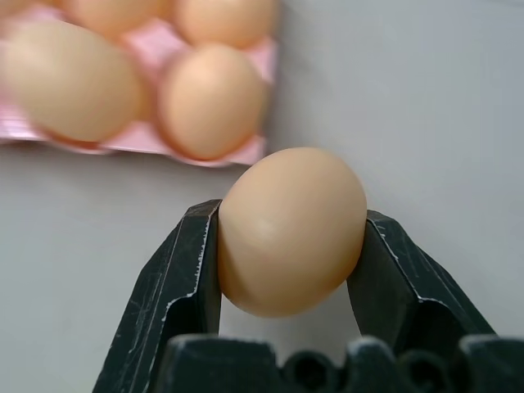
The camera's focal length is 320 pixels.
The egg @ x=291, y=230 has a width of 0.04 metres.
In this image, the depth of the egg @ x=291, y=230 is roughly 0.07 metres.
